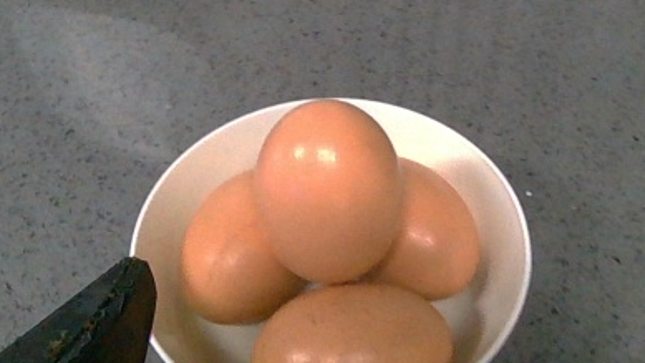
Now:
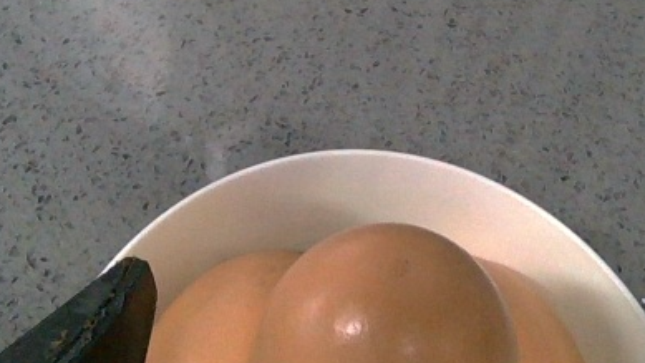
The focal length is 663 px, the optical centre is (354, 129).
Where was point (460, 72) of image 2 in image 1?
[390, 65]
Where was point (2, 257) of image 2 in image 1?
[80, 215]
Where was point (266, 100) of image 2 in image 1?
[251, 99]
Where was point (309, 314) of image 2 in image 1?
[281, 146]
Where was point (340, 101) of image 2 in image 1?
[305, 94]
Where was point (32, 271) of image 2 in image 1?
[102, 220]
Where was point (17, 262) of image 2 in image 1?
[91, 216]
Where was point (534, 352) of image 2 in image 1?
[429, 196]
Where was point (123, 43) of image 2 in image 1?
[143, 74]
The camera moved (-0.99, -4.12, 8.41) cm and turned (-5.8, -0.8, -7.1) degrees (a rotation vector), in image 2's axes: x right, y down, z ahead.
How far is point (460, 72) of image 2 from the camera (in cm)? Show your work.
Match in image 1: (390, 65)
Lens distortion: small
Without the rotation = (390, 65) rotated by (5.8, 0.8, 7.1) degrees = (412, 2)
Disparity in y = 2 - 72 = -70 px
Pixels from centre = 2 - 129 = -127 px
Depth = (focal length * move down - pixels from centre * move ahead) / disparity = (663 * (-4.12) - (-127) * 8.41) / (-70) = (-2731.56 - (-1068.07)) / (-70) = -1663.49 / (-70) = 23.8 cm
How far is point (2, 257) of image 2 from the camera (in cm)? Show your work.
Match in image 1: (80, 215)
Lens distortion: small
Without the rotation = (80, 215) rotated by (5.8, 0.8, 7.1) degrees = (88, 114)
Disparity in y = 114 - 257 = -143 px
Pixels from centre = 114 - 129 = -15 px
Depth = (focal length * move down - pixels from centre * move ahead) / disparity = (663 * (-4.12) - (-15) * 8.41) / (-143) = (-2731.56 - (-126.15)) / (-143) = -2605.41 / (-143) = 18.2 cm
